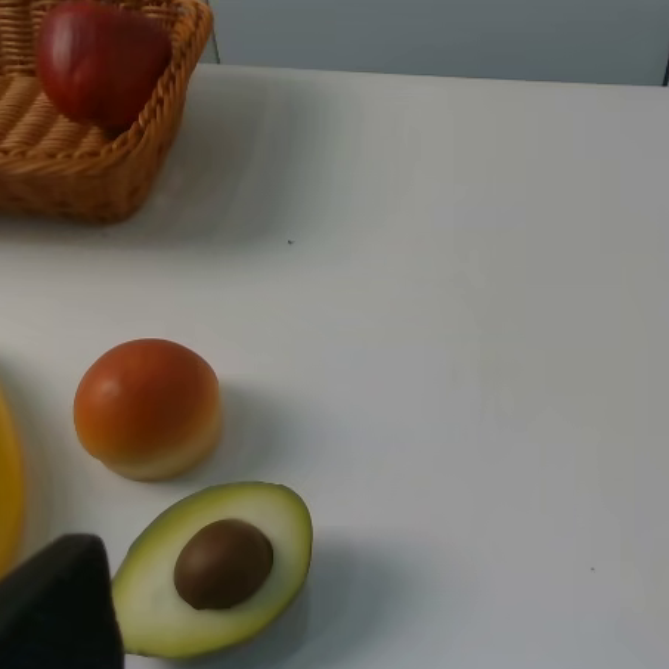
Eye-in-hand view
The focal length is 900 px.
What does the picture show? A white table holds a bun, a halved avocado with its pit, part of a yellow object, and a wicker basket with a red fruit in it.
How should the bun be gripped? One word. Gently
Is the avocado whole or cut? The avocado is cut in half, with its pit showing.
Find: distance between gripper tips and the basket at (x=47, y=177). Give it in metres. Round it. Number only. 0.43
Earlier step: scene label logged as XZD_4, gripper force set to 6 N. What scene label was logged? The scene label logged was XZD_4.
